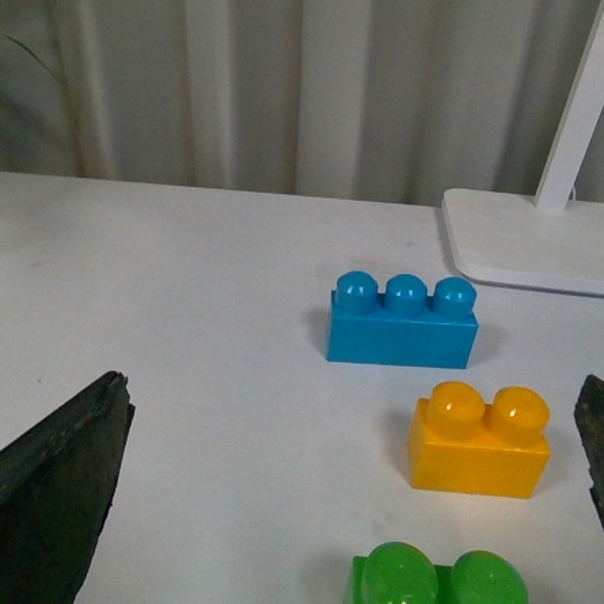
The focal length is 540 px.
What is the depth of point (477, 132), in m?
0.59
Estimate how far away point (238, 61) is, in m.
0.57
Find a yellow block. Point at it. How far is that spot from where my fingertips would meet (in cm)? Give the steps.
Where the fingertips would meet: pixel (351, 391), depth ≈ 10.2 cm
Yellow block: pixel (470, 447), depth ≈ 26.7 cm
Ahead = object depth - fingertip depth = 26.7 - 10.2 = 16.5 cm
Right of the fingertips ≈ 7.6 cm
Down from the fingertips ≈ 5.8 cm
Distance = √(ahead² + right² + down²) = √(16.5² + 7.6² + 5.8²) = 19.1 cm
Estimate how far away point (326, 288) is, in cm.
44.7
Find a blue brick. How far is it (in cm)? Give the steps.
Pixel: (403, 326)
Opposite edges: (330, 315), (476, 324)
Span in pixels = √((476 - 330)² + (324 - 315)²) = 146 px
Real span ≈ 9.5 cm
Distance = focal length · real span / span in pixels = 540 · 9.5 / 146 = 35.1 cm
